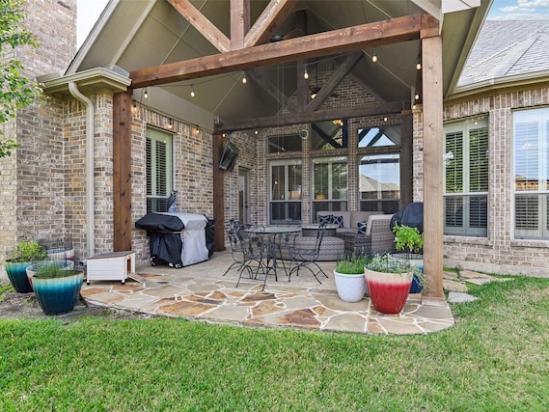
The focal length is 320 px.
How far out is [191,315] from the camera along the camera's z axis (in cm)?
324

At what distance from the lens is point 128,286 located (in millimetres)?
4356

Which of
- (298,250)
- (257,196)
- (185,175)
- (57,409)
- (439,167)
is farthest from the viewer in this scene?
(257,196)

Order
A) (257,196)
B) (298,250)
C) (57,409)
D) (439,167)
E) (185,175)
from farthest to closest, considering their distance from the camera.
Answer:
1. (257,196)
2. (185,175)
3. (298,250)
4. (439,167)
5. (57,409)

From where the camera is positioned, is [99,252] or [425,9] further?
[99,252]

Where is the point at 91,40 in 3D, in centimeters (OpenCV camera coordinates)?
(-273, -247, 477)

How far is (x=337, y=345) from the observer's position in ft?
8.28

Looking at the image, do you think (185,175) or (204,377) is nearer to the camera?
(204,377)

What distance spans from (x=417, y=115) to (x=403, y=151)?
3.24ft

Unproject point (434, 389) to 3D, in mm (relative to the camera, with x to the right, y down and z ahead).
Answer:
(1031, 1179, 2005)

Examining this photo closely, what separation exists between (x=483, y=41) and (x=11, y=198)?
30.8 ft

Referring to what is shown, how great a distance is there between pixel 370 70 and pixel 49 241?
23.9ft

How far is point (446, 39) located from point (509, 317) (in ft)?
10.1

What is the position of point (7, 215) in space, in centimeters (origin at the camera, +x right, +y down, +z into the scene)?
(-397, 14, 479)

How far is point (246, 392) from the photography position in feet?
6.60

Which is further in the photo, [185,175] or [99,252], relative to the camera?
[185,175]

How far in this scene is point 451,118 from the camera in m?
5.52

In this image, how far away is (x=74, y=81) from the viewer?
482 cm

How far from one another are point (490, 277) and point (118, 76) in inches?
253

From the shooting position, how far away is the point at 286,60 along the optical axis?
4.17 metres

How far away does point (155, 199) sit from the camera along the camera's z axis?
6.15 metres

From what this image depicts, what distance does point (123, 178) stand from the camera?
5101mm

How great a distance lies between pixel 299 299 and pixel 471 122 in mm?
4395
